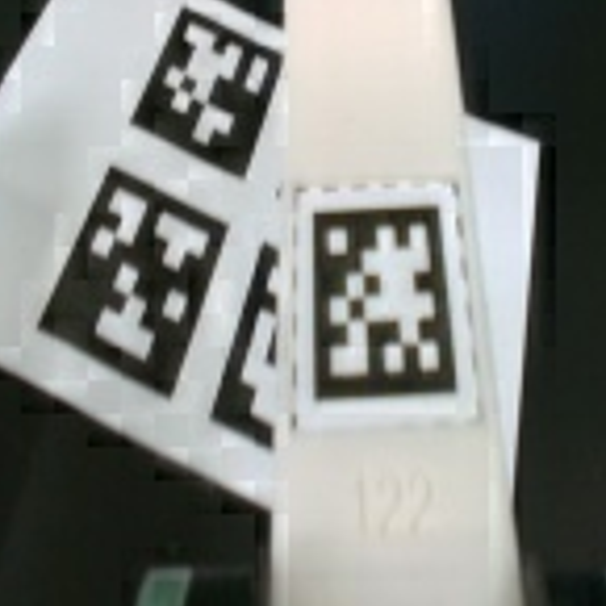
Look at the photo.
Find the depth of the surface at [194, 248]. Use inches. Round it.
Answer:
Roughly 10 in.
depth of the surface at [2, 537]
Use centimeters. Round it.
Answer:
20 cm, roughly.
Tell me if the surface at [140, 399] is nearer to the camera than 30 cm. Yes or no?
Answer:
yes
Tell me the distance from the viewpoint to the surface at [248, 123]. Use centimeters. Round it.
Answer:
That's 27 cm.
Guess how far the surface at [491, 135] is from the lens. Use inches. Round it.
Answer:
Maybe 11 in.
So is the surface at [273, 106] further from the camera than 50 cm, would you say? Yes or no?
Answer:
no
